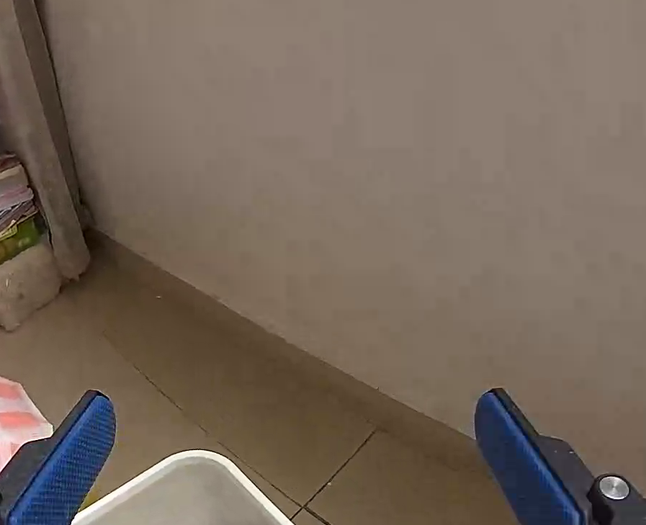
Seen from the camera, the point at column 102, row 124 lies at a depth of 76.5 cm.
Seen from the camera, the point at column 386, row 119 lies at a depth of 39.0 cm.
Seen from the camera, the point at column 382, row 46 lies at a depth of 35.4 cm.
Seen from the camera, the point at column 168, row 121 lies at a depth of 61.6 cm.
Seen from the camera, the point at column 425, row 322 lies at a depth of 47.4 cm.
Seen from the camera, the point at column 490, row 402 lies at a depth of 9.9 cm.
